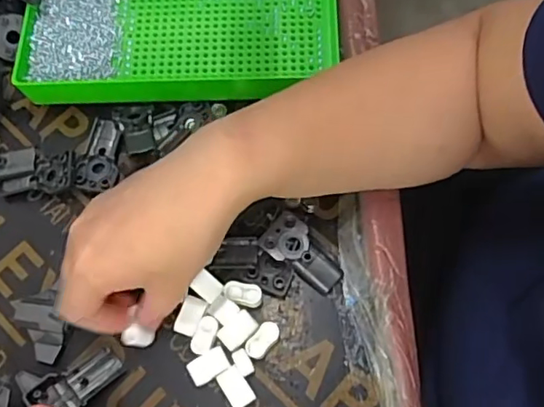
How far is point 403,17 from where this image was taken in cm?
131.4

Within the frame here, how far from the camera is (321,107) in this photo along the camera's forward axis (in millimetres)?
340

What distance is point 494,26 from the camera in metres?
0.368

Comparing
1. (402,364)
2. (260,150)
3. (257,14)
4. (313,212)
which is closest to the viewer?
(260,150)

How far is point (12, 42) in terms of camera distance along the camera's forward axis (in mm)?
471

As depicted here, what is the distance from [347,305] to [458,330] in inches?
4.84

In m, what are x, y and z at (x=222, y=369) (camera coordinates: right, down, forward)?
(-0.033, 0.110, 0.374)

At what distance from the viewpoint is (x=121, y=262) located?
0.309 m

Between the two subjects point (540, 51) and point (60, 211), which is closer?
point (540, 51)

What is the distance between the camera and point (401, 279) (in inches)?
15.59

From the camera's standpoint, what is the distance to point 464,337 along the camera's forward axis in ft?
1.455

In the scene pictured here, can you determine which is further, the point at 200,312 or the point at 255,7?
the point at 255,7

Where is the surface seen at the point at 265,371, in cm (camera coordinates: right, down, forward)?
(-0.4, 11.2, 37.9)

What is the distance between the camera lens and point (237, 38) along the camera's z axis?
0.465 m

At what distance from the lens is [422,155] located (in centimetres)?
37.2

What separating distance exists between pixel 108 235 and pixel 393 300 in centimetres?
19.6

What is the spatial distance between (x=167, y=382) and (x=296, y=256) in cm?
12.2

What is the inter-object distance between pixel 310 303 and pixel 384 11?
1.060 m

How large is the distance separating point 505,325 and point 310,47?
0.828 ft

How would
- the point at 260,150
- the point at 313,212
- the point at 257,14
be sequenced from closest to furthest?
the point at 260,150 → the point at 313,212 → the point at 257,14

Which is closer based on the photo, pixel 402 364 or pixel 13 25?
pixel 402 364

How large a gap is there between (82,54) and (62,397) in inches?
10.23

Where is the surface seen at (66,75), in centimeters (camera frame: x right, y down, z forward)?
(-16.0, -10.0, 44.3)
